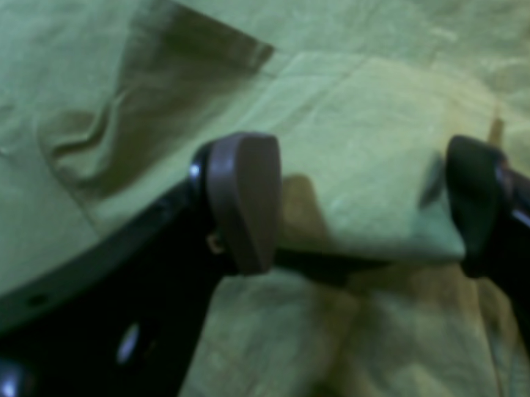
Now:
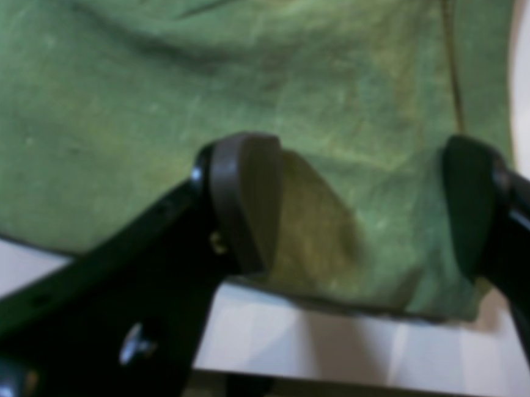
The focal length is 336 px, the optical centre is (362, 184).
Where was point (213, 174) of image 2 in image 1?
on the gripper
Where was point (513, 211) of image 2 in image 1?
on the gripper
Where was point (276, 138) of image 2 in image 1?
on the gripper
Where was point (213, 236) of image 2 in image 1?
on the gripper
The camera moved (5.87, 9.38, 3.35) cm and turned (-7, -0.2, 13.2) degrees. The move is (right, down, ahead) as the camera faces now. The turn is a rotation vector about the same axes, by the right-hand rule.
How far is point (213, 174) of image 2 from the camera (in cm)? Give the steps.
Match in image 1: it moves with the camera, so can't triangulate
Estimated depth ≈ 7.4 cm
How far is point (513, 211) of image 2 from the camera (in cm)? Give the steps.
Match in image 1: it moves with the camera, so can't triangulate
Estimated depth ≈ 7.4 cm
